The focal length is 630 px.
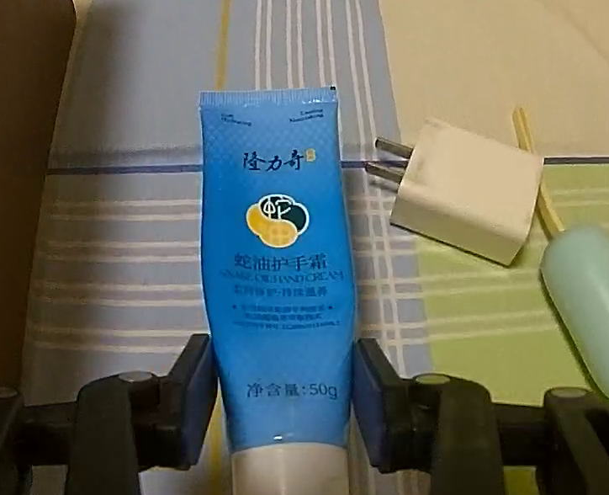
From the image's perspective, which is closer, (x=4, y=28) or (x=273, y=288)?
(x=273, y=288)

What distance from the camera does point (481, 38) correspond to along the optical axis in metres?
0.290

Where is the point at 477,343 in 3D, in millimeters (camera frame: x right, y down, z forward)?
(63, 36, 223)

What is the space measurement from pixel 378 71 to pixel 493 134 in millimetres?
59

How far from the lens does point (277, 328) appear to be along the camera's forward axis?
0.157 meters

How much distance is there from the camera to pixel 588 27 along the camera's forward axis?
29.9 cm

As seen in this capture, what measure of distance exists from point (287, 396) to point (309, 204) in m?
0.056

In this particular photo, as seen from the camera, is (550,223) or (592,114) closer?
(550,223)

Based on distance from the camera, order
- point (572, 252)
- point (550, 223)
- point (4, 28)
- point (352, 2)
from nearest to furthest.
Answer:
point (4, 28)
point (572, 252)
point (550, 223)
point (352, 2)

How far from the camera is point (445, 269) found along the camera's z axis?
23.6cm

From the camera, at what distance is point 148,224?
0.782 ft

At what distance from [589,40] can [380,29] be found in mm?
115

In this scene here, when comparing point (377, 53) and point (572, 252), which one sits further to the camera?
point (377, 53)

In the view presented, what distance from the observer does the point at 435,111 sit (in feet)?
0.879

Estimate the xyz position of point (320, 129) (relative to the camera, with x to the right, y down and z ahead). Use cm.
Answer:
(0.5, -3.6, 18.9)

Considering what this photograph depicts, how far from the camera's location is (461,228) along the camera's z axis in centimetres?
22.6

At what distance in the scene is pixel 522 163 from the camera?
229 millimetres

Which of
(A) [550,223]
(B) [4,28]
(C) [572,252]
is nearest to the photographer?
(B) [4,28]

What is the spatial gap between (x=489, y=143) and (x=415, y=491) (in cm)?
13.1

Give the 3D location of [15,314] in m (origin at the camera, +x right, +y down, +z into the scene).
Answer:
(-0.103, 0.025, 0.206)

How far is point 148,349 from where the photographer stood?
0.217 metres

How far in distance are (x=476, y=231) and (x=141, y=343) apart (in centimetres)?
12.8

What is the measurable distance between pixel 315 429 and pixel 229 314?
1.44 inches
